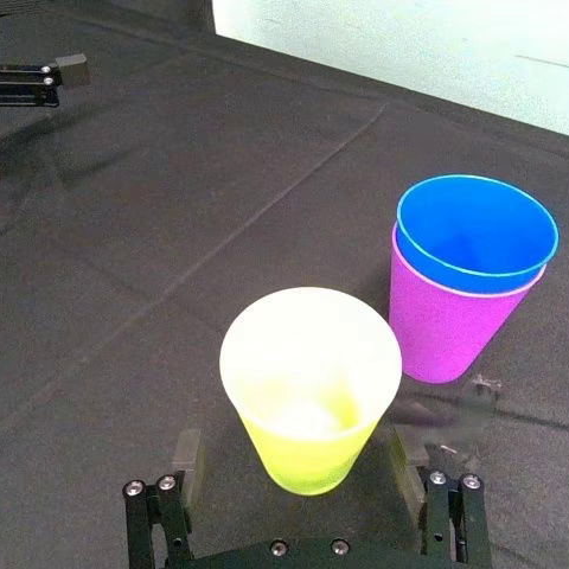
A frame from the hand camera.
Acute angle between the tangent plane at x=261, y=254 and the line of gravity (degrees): 90 deg
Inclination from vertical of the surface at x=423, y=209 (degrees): 9 deg
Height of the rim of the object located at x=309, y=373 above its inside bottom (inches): 2.8 in
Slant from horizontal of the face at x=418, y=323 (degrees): 83 deg
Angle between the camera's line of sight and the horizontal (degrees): 48 deg
